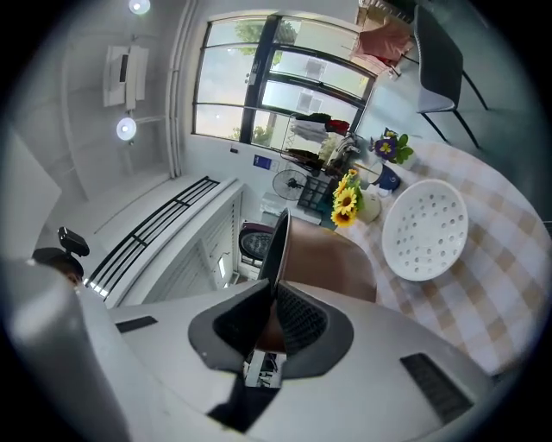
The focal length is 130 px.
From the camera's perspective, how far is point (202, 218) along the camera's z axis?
2.255m

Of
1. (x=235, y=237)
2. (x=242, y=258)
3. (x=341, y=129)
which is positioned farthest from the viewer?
(x=242, y=258)

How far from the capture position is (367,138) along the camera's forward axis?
1.796 meters

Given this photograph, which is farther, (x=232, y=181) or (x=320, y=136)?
(x=232, y=181)

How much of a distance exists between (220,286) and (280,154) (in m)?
4.883

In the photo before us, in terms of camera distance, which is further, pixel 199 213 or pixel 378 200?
pixel 199 213

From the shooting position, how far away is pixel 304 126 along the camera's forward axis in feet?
7.193

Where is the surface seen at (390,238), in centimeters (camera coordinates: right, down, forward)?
(32.2, 5.6, 29.6)

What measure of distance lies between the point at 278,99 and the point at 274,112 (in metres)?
0.315

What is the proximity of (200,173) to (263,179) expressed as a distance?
2082mm

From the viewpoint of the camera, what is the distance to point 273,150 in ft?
9.775

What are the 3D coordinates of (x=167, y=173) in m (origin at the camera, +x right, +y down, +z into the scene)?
(-3.375, -1.432, 3.272)

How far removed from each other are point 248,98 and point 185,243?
3356 millimetres

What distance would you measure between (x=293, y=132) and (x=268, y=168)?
1060mm

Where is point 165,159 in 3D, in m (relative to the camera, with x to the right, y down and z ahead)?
(-3.717, -2.005, 3.381)

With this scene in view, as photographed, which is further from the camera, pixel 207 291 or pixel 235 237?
pixel 235 237

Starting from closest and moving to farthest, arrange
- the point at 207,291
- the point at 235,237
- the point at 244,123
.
1. the point at 244,123
2. the point at 207,291
3. the point at 235,237

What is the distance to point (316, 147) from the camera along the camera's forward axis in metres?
2.698

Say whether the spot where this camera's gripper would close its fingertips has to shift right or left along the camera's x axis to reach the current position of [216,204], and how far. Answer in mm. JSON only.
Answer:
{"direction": "left", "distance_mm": 1269}

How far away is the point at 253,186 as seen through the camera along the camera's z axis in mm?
3564

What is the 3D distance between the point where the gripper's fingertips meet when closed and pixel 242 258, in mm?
6586

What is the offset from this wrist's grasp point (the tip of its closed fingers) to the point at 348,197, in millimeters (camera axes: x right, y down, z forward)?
(249, -125, 290)

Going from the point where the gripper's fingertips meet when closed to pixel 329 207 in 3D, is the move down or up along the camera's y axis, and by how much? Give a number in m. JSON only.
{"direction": "up", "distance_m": 0.308}

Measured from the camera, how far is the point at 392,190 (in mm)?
331

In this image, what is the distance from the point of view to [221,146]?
121.12 inches

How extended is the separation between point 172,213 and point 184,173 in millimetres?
2149

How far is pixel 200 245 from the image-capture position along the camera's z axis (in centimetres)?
253.2
